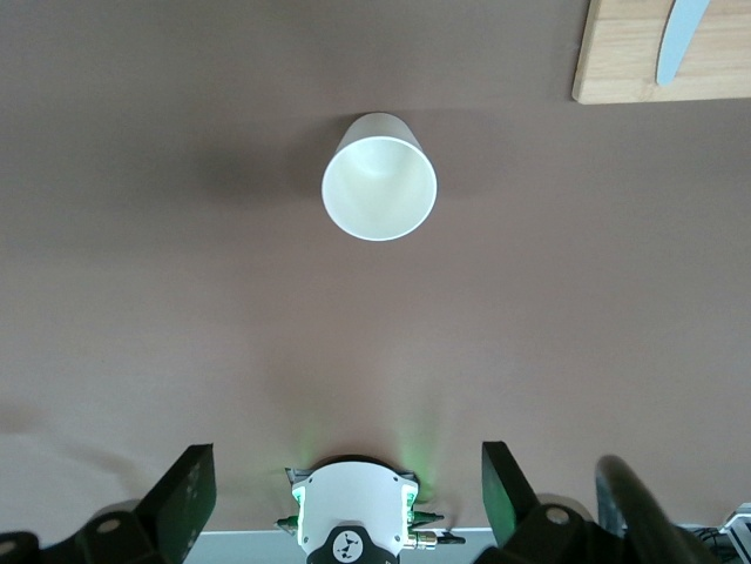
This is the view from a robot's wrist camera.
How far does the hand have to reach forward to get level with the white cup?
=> approximately 8.9 in
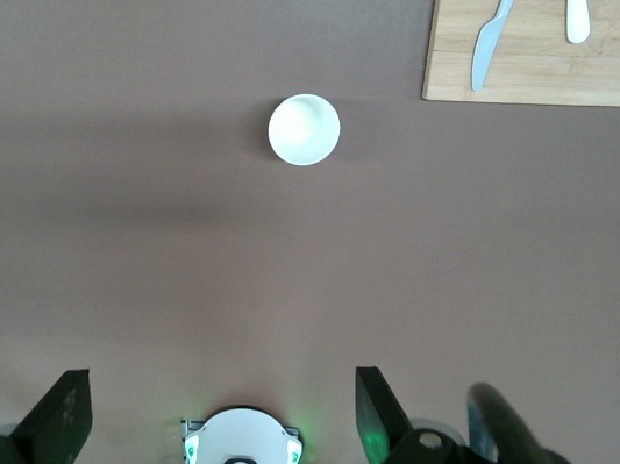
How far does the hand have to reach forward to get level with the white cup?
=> approximately 16.0 in
